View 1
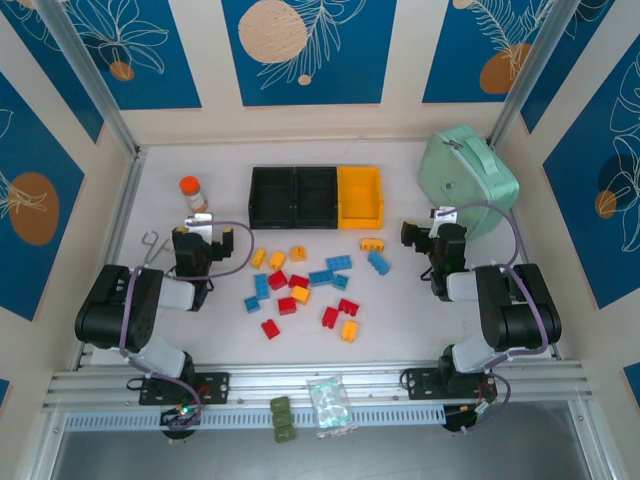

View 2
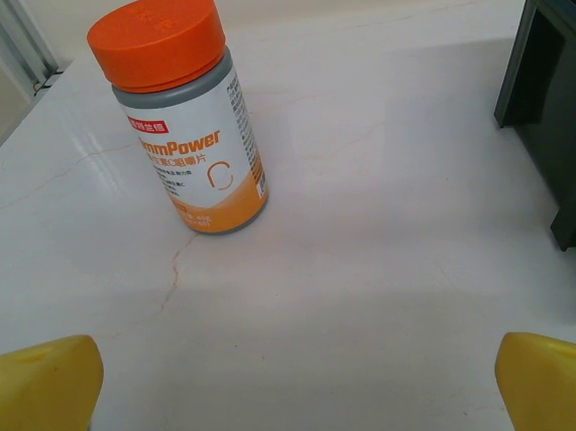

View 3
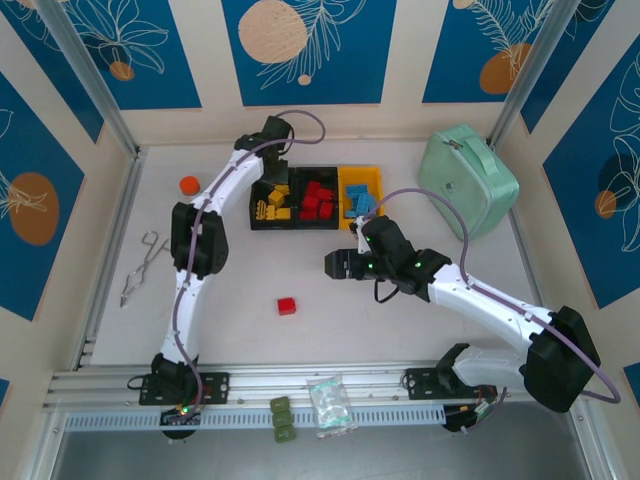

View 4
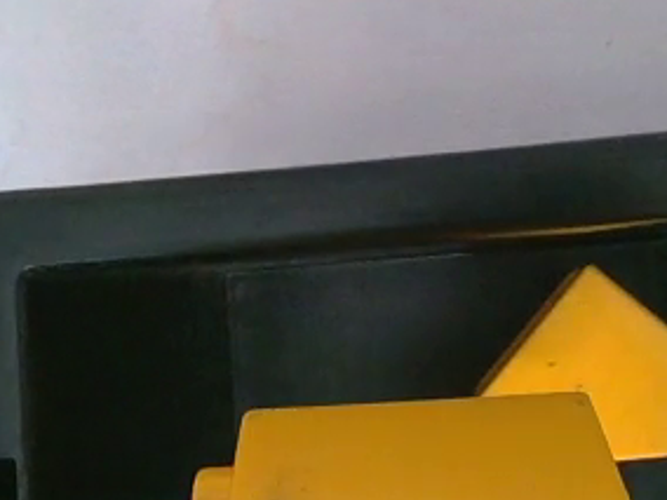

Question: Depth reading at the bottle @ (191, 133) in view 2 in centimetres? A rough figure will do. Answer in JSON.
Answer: {"estimate_cm": 17}

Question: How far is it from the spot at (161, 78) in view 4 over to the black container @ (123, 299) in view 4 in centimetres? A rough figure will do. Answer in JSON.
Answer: {"estimate_cm": 7}

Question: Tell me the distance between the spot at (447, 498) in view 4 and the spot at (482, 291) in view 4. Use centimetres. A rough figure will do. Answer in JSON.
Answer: {"estimate_cm": 10}

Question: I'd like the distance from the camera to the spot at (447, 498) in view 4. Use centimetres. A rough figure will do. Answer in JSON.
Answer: {"estimate_cm": 8}

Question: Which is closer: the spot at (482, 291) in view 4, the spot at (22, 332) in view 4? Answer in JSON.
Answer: {"estimate": "spot at (22, 332) in view 4"}

